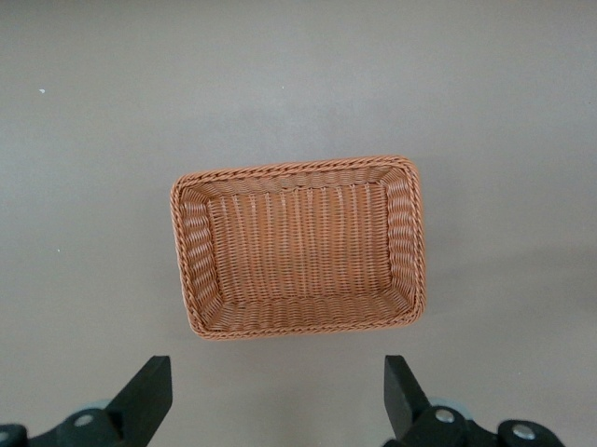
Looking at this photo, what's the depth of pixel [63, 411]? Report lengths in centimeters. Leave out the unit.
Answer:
59.5
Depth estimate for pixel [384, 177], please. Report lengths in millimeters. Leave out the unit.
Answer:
523
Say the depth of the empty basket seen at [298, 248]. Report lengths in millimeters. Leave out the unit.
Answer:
556
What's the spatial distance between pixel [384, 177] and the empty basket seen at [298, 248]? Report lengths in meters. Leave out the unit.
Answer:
0.166
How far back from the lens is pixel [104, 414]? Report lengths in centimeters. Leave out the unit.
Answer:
10.9
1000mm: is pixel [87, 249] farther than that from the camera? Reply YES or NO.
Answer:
NO
